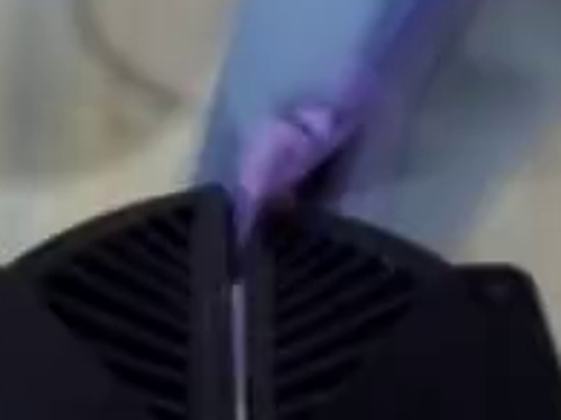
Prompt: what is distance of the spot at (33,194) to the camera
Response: The picture puts the spot at (33,194) at a depth of 35.6 cm.

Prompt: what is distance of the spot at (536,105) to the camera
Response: The picture puts the spot at (536,105) at a depth of 28.7 cm.

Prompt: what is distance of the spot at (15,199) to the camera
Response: The picture puts the spot at (15,199) at a depth of 35.9 cm.

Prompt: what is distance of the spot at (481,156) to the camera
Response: The picture puts the spot at (481,156) at a depth of 28.3 cm.

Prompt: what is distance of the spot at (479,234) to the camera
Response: The picture puts the spot at (479,234) at a depth of 32.2 cm.

